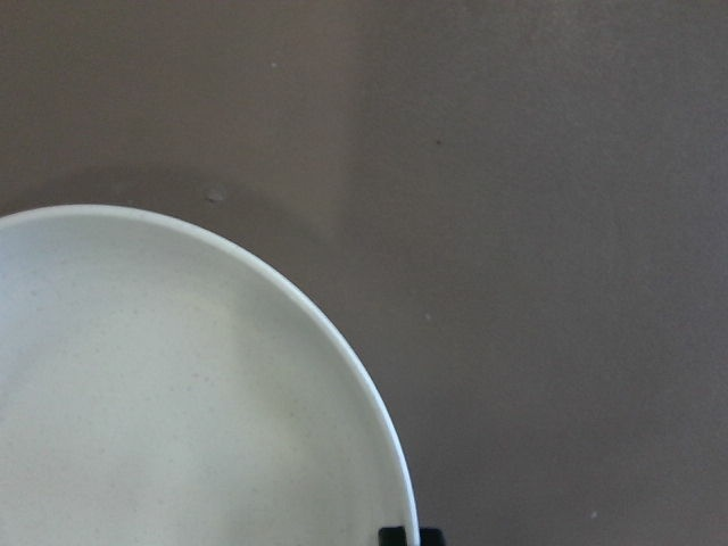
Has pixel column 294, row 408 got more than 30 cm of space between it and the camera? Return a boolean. false
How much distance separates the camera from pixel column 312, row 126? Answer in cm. 16.7 cm
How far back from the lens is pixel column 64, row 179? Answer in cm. 18.0 cm
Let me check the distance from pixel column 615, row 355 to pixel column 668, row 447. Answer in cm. 3.3 cm
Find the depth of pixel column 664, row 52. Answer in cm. 15.2 cm
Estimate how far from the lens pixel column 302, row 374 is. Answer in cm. 16.6 cm
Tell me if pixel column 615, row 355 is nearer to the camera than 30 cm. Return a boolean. true
